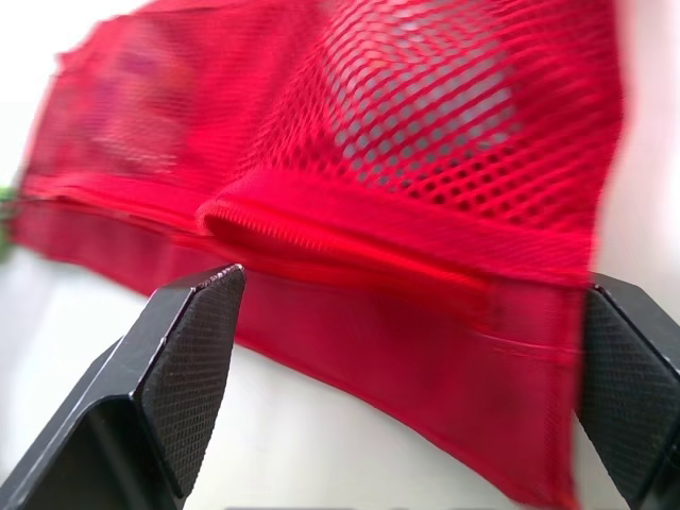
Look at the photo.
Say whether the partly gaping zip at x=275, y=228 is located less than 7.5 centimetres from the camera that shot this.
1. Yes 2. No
2
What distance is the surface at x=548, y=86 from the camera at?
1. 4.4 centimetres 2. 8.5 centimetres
2
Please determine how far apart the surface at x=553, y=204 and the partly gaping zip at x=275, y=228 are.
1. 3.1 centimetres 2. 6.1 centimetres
2
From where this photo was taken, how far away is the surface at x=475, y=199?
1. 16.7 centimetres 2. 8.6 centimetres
2
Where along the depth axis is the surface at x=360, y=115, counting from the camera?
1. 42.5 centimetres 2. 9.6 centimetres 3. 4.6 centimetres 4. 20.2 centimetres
2
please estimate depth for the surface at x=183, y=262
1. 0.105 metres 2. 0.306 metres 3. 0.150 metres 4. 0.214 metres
3
